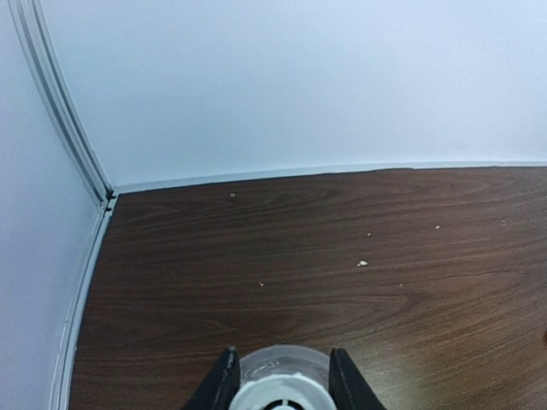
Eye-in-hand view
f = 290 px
camera-to-surface at (418, 315) distance: 291 mm
camera-to-surface at (361, 276) distance: 331 mm
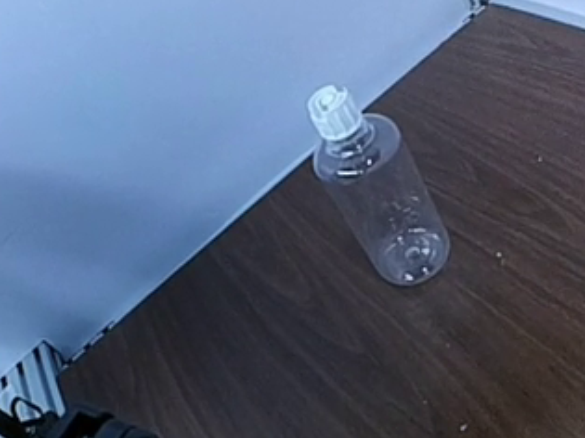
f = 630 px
camera-to-surface at (452, 192) distance: 574 mm
camera-to-surface at (249, 180) distance: 761 mm
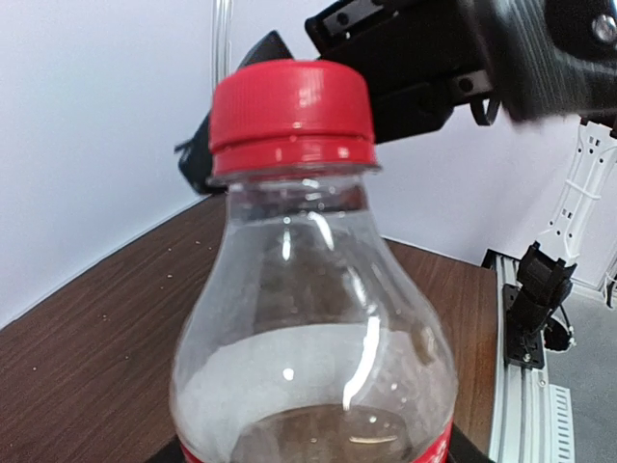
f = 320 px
camera-to-surface at (483, 210) distance: 625 mm
camera-to-surface at (304, 127) distance: 44 mm
